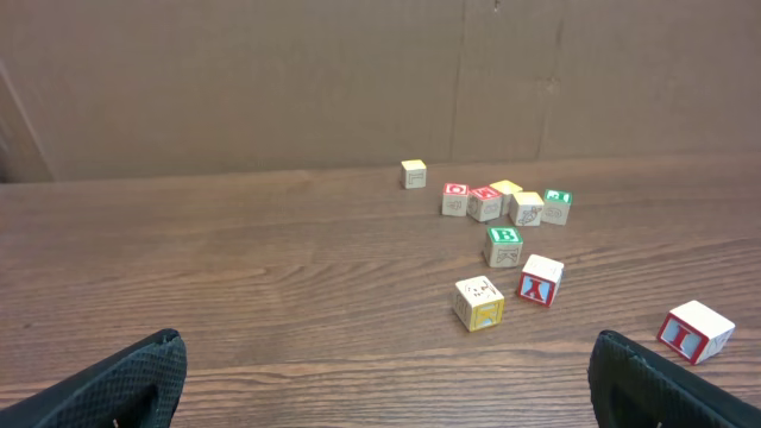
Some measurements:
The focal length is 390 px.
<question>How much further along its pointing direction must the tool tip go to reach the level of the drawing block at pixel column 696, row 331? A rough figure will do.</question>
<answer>0.14 meters</answer>
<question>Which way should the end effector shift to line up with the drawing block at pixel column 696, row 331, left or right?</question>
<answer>right</answer>
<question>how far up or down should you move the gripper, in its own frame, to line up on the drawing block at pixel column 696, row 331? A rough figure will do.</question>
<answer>down 0.13 meters</answer>
